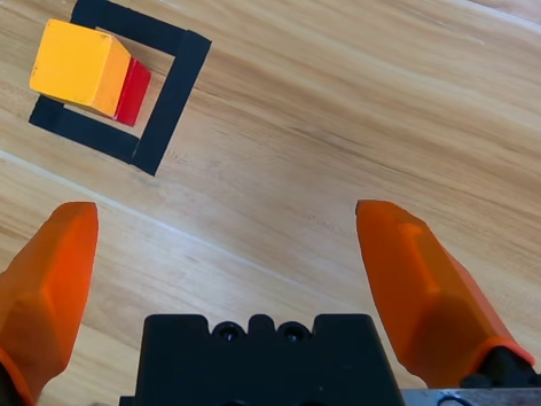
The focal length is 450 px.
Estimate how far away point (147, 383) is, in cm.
7.1
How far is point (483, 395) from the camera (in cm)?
7.4
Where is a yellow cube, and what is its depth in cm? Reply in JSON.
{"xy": [80, 67], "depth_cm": 23.9}
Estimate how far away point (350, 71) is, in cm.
30.4
